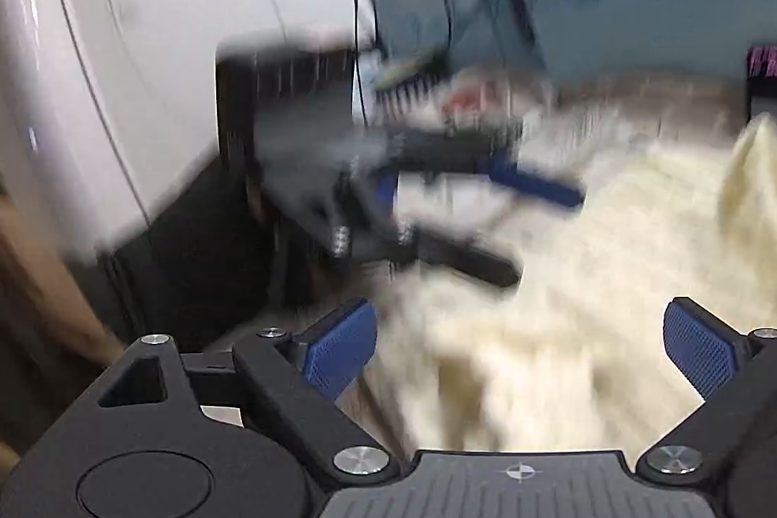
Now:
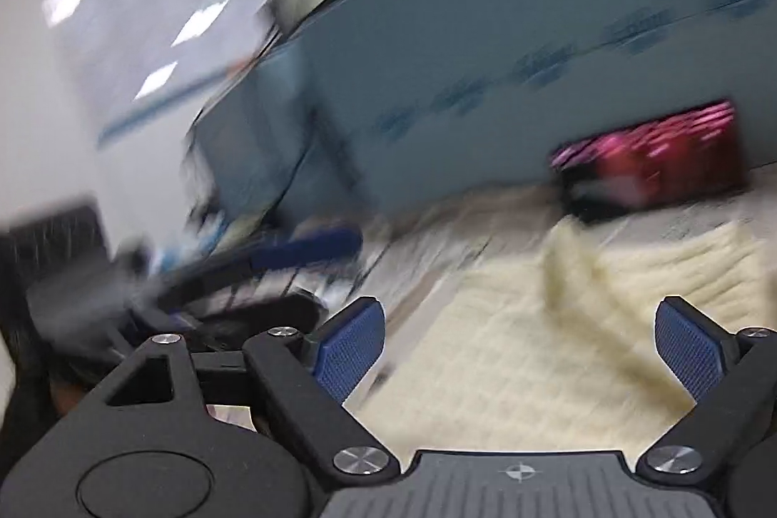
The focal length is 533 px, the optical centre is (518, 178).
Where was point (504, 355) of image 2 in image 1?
[659, 256]
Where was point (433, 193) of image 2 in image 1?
[612, 68]
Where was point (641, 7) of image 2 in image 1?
out of view
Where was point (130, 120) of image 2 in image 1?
out of view
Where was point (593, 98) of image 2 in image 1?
out of view
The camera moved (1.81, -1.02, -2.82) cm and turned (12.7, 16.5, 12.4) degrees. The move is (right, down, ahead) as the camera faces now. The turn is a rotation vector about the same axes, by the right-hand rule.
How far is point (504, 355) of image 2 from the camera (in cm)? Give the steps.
In image 1: (659, 256)
Lens distortion: too large to triangulate
Estimated depth ≈ 30.0 cm
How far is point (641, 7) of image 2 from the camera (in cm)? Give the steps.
In image 1: out of view, so can't triangulate
Estimated depth ≈ 39.3 cm
